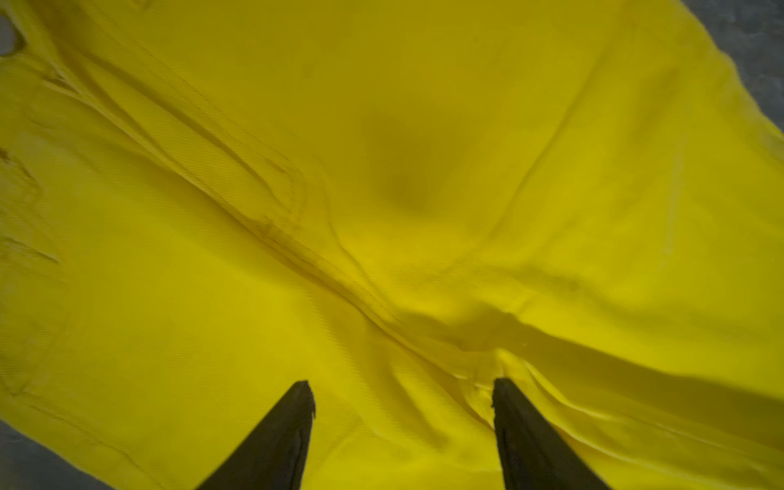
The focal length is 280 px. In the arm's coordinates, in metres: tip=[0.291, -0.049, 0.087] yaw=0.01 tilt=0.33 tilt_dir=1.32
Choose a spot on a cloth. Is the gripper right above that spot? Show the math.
Cloth: at (401, 201)
Spot straight below the gripper: (384, 317)
Gap right in the picture ≈ 0.010 m
Gap up in the picture ≈ 0.062 m
Picture right, in the arm's axes = (cos(yaw), sin(yaw)) = (cos(0.01), sin(0.01)) = (1.000, 0.010)
Picture up, in the arm's axes = (-sin(yaw), cos(yaw)) = (-0.010, 1.000)
Move = gap right × picture right + gap up × picture up = 0.010 × (1.000, 0.010) + 0.062 × (-0.010, 1.000) = (0.009, 0.062) m
Target = tip + move = (0.291, -0.049) + (0.009, 0.062) = (0.300, 0.013) m
Distance to move = √(0.009² + 0.062²) = 0.063 m
Lined up (within 0.02 m)? 0.063 ≥ 0.02, so no
